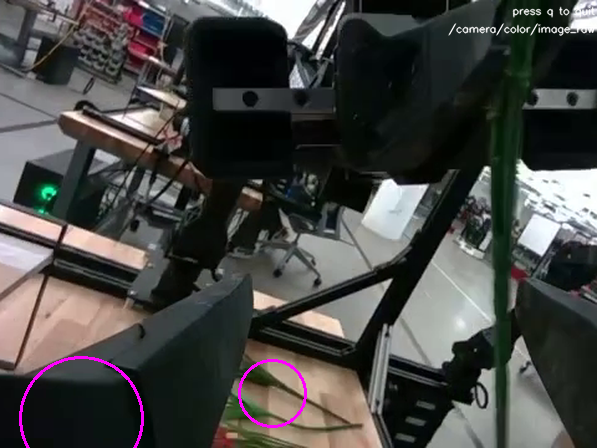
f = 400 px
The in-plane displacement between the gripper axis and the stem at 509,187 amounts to 32 mm right and 28 mm up.
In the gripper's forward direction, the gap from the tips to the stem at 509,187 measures 11 mm.
